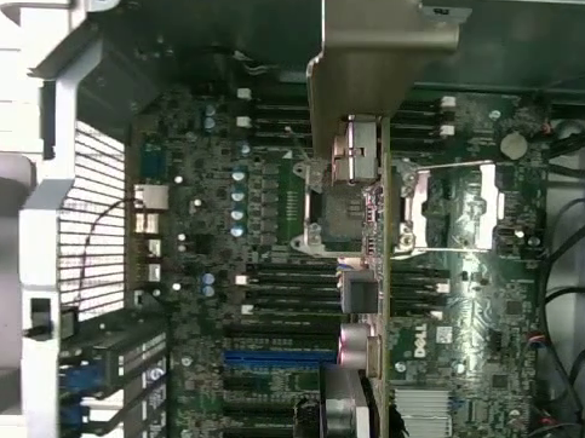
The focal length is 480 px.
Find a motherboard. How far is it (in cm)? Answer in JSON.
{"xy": [250, 252], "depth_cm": 36.1}
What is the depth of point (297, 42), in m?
0.282
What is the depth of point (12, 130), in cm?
37.3
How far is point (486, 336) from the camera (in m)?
0.367
